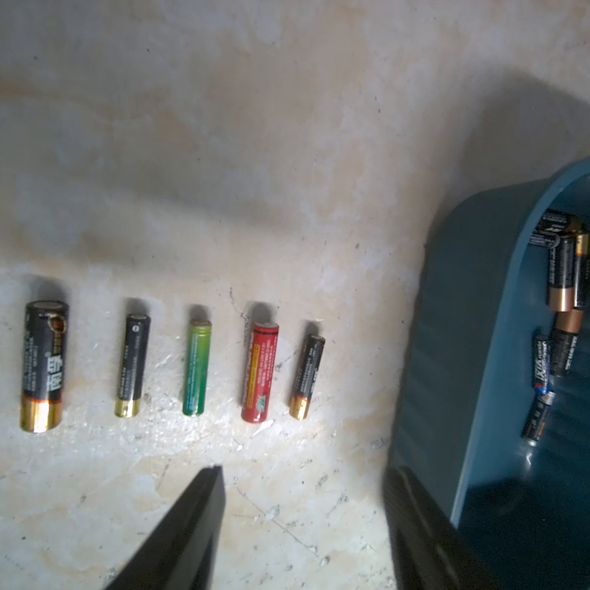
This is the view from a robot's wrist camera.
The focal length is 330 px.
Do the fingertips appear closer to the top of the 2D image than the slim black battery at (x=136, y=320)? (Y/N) N.
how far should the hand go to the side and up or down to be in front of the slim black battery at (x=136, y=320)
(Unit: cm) 7.5 cm to the left and 1.6 cm up, roughly.
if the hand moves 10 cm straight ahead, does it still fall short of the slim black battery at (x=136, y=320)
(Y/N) N.
